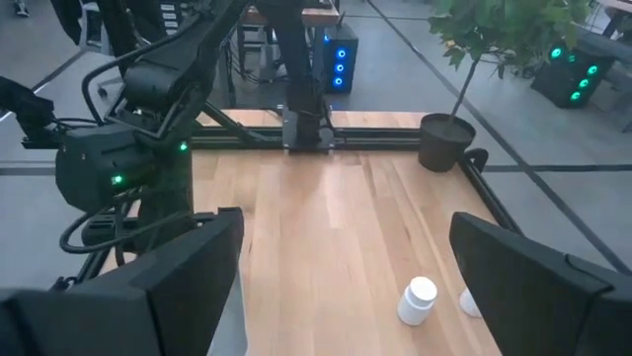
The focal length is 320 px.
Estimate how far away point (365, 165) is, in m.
0.755
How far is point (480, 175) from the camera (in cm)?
73.1
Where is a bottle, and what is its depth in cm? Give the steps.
Position in the image: (416, 302)
Edge pixels: (403, 294), (430, 307)
Size in the image = sqrt((430 - 403)^2 + (307 - 294)^2) = 30 px
Actual size ≈ 3.9 cm
Depth = focal length * actual size / size in the image = 320 * 3.9 / 30 = 41.6 cm
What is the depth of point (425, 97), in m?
3.032
